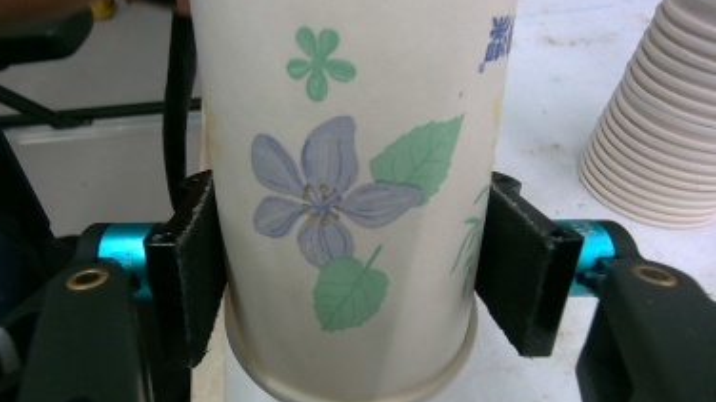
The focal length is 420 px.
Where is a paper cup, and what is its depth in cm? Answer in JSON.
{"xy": [353, 79], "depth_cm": 6.2}
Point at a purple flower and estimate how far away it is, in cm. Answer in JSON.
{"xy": [313, 199], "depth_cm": 7.1}
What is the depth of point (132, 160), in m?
1.294
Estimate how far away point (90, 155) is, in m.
1.322
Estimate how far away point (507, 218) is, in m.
0.085
